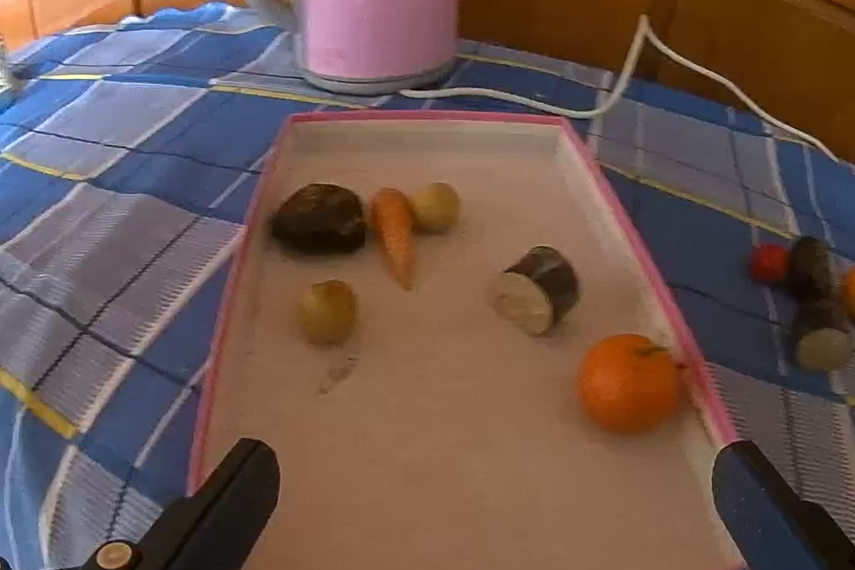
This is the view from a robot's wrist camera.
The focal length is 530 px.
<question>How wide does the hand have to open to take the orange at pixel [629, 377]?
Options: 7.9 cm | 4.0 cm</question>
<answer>4.0 cm</answer>
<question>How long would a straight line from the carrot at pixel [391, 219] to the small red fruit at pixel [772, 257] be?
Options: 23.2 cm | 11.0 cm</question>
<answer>23.2 cm</answer>
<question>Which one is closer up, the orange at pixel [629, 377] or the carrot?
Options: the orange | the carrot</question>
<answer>the orange</answer>
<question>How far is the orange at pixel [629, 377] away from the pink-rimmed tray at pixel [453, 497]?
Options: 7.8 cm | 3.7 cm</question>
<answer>7.8 cm</answer>
